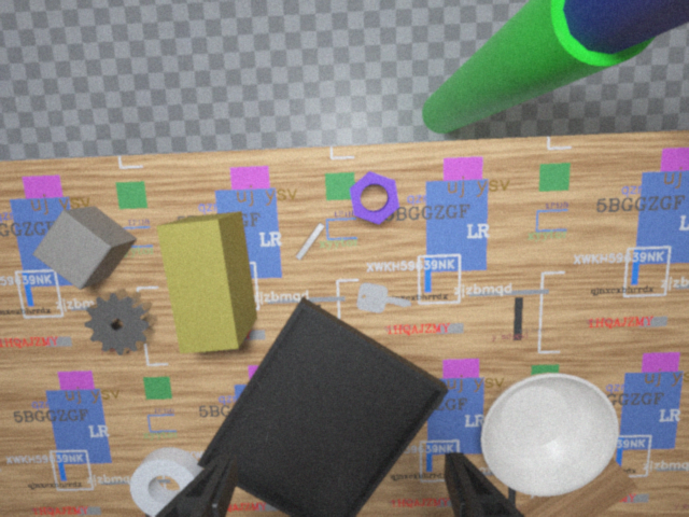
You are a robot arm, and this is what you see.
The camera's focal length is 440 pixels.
what depth is the surface at (x=658, y=222) at
I need it in inches.
~15.4 inches.

what depth is the tray at (x=324, y=417) at
I need it in inches.
~16.9 inches.

what depth is the cube at (x=84, y=246) at
I need it in inches.
~14.0 inches.

what depth is the surface at (x=75, y=99) at
I need it in inches.
~39.3 inches.

what depth is the bowl at (x=549, y=434) at
I need it in inches.
~16.8 inches.

what depth is the block at (x=209, y=280) at
I need it in inches.
~13.2 inches.

Straight-line distance, the bowl at (x=549, y=434) to the key at (x=377, y=297)? I need it in inches.
~8.5 inches.

